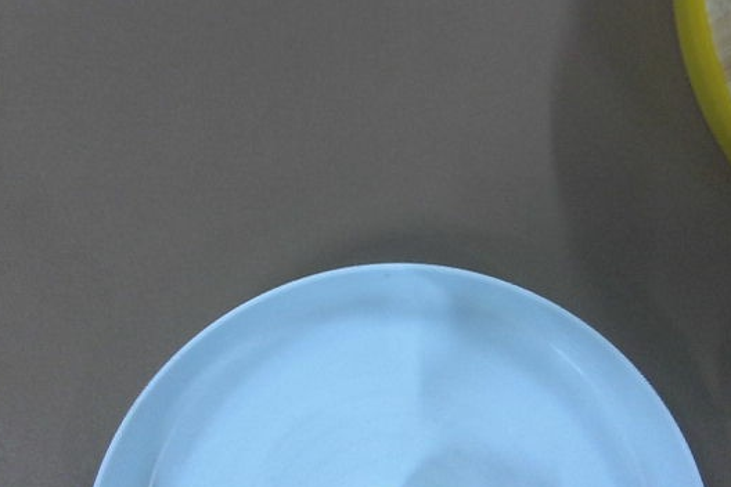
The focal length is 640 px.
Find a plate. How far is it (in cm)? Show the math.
Position in the image: (360, 385)
Endpoints: (125, 418), (672, 418)
Span in pixels = 672 - 125 = 547 px
Physical span ≈ 15.8 cm
Distance from the camera = focal length × physical span / span in pixels = 640 × 15.8 / 547 = 18.5 cm
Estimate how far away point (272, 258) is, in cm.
20.8
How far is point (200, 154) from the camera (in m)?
0.208
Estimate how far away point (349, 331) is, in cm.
20.4
